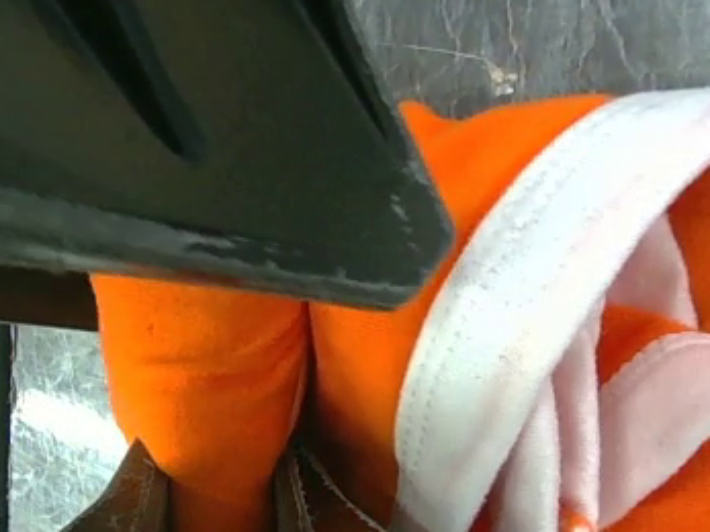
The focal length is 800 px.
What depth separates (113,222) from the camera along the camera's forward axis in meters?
0.063

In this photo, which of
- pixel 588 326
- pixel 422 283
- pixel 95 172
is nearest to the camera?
pixel 95 172

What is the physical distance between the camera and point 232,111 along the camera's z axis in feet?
0.239

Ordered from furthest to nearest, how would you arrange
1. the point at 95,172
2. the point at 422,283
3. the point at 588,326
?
the point at 588,326 > the point at 422,283 > the point at 95,172

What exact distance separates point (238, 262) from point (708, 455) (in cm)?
8.0

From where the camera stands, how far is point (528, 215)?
3.91 inches

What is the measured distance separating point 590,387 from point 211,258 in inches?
2.51

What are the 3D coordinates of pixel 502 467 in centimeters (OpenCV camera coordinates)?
(1.9, 2.6, 10.6)

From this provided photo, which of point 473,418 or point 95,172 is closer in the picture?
point 95,172

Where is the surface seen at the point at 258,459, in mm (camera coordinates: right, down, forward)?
(-14, 29, 117)

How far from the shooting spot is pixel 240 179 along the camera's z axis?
2.87 inches

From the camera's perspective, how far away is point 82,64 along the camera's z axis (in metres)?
0.063

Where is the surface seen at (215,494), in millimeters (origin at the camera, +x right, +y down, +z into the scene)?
(-20, 34, 114)

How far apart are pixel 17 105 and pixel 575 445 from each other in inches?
3.39

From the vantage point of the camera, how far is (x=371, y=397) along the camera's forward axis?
11.3 cm

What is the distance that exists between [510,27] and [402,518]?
7.7 centimetres

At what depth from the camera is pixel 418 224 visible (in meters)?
0.089

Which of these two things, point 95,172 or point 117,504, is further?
point 117,504

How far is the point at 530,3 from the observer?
5.12 inches

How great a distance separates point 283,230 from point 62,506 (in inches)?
6.33

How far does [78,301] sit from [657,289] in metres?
0.103

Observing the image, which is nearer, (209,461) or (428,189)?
(428,189)

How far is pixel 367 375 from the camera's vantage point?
11.3 cm
